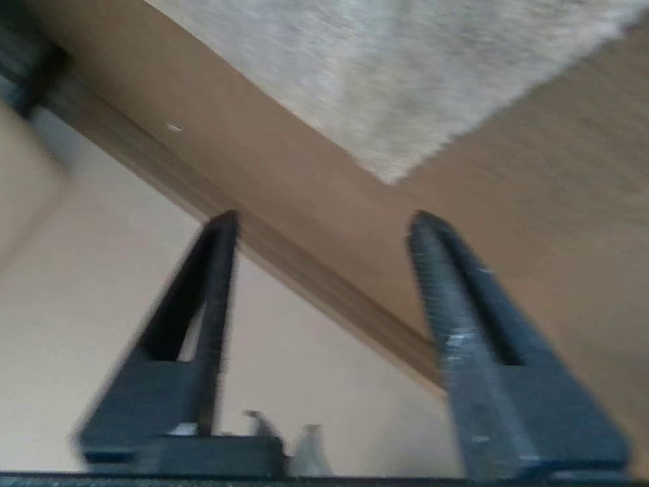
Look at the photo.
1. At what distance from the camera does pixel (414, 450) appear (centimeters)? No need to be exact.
About 82 centimeters from the camera.
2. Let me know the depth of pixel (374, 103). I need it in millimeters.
I'd estimate 321 millimeters.
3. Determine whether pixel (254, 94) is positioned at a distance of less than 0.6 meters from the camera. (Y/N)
Y
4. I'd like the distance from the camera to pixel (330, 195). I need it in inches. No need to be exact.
About 21 inches.
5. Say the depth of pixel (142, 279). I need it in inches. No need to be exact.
The camera is 28 inches from pixel (142, 279).
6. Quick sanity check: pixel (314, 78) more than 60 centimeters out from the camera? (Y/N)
N
